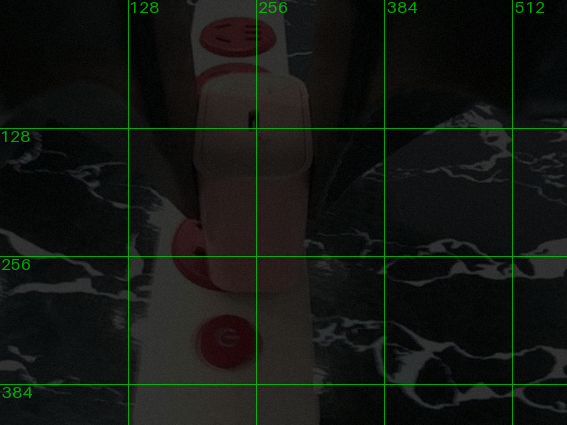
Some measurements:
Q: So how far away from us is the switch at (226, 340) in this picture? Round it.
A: 14 centimeters
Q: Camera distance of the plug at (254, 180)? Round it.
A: 12 centimeters
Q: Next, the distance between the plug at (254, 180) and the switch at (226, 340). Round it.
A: 4 centimeters
